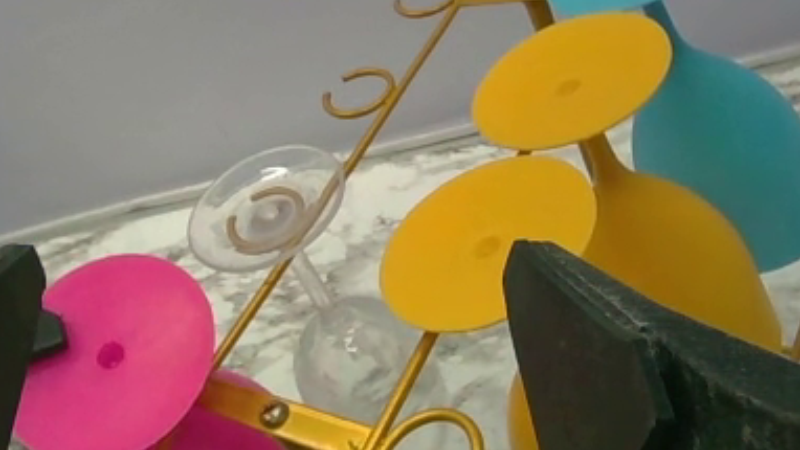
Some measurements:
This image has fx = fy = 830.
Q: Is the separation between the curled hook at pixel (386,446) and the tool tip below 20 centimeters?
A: yes
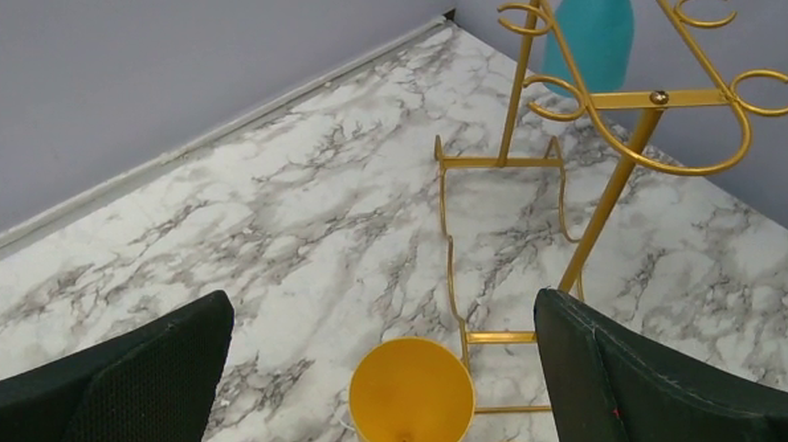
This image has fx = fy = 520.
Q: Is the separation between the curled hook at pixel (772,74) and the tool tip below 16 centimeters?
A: no
